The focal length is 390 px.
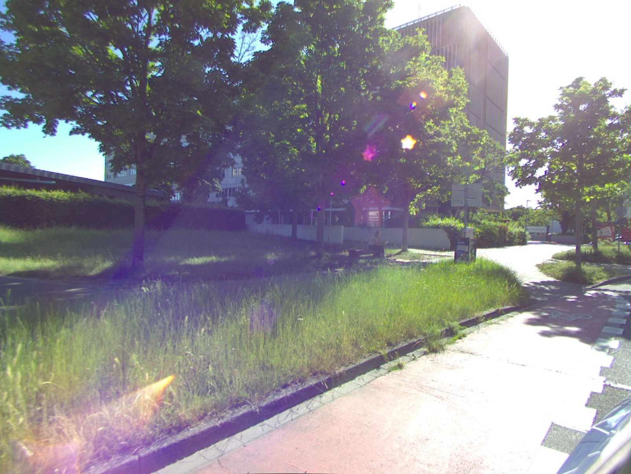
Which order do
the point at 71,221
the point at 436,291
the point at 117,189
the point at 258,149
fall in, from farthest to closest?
the point at 117,189
the point at 71,221
the point at 258,149
the point at 436,291

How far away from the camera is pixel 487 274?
1008 centimetres

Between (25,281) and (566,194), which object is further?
(566,194)

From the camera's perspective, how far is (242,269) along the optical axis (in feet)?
34.5

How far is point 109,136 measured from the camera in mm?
9319

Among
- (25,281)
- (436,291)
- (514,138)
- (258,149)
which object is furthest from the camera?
(514,138)

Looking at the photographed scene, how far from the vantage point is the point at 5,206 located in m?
19.0

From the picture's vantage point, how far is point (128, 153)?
1020 centimetres

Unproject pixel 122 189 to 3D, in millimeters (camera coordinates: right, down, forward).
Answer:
(-16310, -3877, 32091)

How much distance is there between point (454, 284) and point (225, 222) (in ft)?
81.5

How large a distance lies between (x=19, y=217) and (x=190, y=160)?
1612 cm

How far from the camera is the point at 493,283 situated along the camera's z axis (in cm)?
841

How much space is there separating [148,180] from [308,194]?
6122 millimetres

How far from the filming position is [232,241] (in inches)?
783

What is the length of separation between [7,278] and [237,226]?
23.3 meters

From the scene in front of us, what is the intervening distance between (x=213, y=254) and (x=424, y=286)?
9831 mm

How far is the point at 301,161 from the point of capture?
1423 cm

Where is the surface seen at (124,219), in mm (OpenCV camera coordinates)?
(-12015, -1070, 23874)

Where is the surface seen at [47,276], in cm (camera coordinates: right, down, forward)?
(-618, 87, 863)

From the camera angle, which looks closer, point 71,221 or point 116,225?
point 71,221

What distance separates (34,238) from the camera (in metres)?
15.2

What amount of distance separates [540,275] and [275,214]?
4793 cm

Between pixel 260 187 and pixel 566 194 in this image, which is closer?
pixel 566 194
